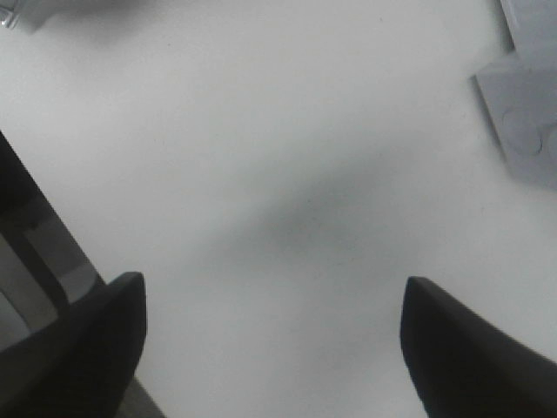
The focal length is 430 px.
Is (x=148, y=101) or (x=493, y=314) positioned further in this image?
(x=493, y=314)

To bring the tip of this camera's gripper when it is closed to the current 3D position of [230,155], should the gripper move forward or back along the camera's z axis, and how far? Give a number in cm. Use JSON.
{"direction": "forward", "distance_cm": 19.8}

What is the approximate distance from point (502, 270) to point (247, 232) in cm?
22.0

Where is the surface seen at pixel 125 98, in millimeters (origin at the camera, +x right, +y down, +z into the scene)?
(-105, -65, 300)

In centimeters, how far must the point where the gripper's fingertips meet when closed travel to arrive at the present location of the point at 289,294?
23.6

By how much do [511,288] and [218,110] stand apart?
11.37 inches

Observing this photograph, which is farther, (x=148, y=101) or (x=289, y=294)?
(x=289, y=294)

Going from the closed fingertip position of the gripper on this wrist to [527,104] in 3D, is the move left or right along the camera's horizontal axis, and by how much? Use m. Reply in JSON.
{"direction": "right", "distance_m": 0.150}

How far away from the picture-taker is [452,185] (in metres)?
0.35

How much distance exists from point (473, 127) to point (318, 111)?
4.88 inches

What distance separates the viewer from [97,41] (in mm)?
290

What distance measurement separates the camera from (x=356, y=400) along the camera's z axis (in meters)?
0.38

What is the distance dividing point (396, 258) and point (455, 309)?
0.866ft

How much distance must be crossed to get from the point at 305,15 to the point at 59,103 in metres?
0.18

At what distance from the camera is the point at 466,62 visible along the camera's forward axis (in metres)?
0.33

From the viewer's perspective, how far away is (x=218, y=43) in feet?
0.98

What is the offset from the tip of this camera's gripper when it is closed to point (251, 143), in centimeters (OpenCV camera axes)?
(-2.1, -6.8, 19.8)

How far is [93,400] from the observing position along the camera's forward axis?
87 millimetres

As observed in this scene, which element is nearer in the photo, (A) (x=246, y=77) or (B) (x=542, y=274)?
(A) (x=246, y=77)

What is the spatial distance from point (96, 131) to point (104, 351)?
0.24m

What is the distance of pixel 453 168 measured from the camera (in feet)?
1.13

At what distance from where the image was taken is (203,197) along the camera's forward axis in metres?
0.32

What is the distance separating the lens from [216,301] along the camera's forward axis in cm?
34.3

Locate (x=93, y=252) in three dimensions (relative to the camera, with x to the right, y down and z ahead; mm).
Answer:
(-136, 44, 321)

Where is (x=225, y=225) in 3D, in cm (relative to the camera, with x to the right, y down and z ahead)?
(-4.0, 2.4, 33.0)
